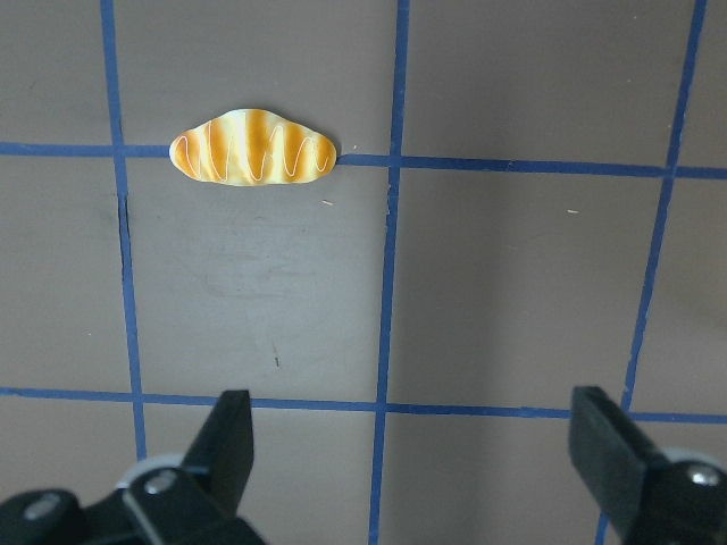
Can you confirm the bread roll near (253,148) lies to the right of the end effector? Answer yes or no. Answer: No.
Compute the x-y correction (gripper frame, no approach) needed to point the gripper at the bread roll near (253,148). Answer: You'd move 4.4 inches left and 3.1 inches up.
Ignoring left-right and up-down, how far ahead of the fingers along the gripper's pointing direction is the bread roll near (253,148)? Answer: 11.1 inches more.
